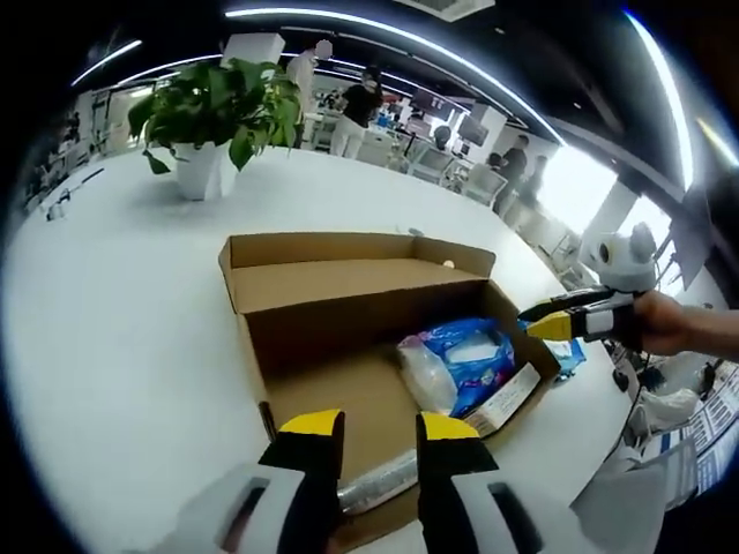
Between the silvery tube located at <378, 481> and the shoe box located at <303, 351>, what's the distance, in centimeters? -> 13.0 centimeters
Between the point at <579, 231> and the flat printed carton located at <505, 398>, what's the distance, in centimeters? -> 464.0 centimeters
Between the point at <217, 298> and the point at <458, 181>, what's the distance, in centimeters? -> 308.6 centimeters
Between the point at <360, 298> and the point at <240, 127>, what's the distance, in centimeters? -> 32.9 centimeters
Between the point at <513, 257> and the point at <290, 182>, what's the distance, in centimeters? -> 69.2 centimeters
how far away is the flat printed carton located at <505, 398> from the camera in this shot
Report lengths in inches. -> 7.7 inches
